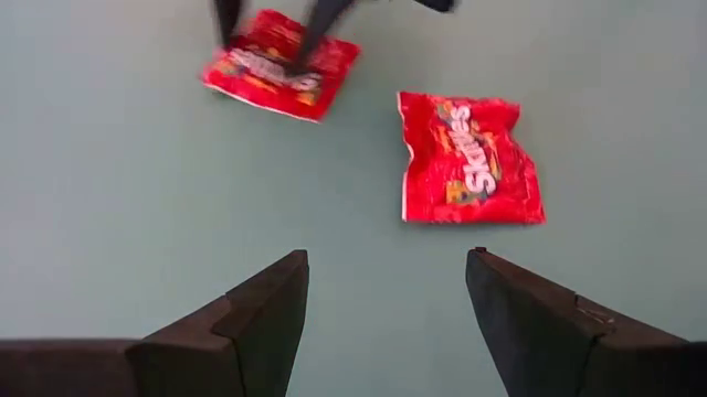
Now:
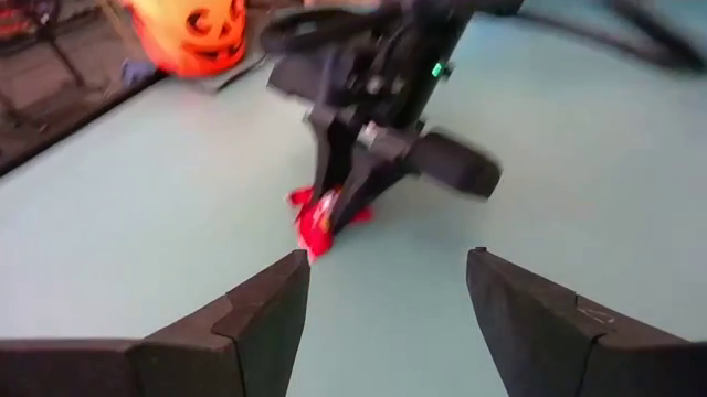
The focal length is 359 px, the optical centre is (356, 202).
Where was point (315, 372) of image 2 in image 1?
[237, 203]
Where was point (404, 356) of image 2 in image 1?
[337, 185]
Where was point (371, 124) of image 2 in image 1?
out of view
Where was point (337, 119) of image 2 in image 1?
out of view
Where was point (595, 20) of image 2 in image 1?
out of view
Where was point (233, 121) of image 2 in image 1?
out of view
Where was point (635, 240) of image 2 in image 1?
[574, 80]
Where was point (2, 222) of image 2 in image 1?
out of view
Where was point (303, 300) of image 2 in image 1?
on the gripper
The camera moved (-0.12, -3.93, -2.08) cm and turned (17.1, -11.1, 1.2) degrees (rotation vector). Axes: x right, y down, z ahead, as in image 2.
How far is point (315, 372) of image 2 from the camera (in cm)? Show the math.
Match in image 1: (237, 203)
Lens distortion: small
With the camera's turn undone = (237, 203) rotated by (-17.1, 11.1, -1.2) degrees = (308, 313)
Parallax in y = 313 - 372 = -59 px
Pixels from centre = 313 - 202 = 111 px
Depth = (focal length * move down - pixels from centre * move ahead) / parallax = (359 * (-3.93) - 111 * (-2.08)) / (-59) = (-1410.87 - (-230.88)) / (-59) = -1179.99 / (-59) = 20.0 cm
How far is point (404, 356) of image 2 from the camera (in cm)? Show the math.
Match in image 1: (337, 185)
Lens distortion: small
With the camera's turn undone = (337, 185) rotated by (-17.1, 11.1, -1.2) degrees = (409, 294)
Parallax in y = 294 - 356 = -62 px
Pixels from centre = 294 - 202 = 92 px
Depth = (focal length * move down - pixels from centre * move ahead) / parallax = (359 * (-3.93) - 92 * (-2.08)) / (-62) = (-1410.87 - (-191.36)) / (-62) = -1219.51 / (-62) = 19.7 cm
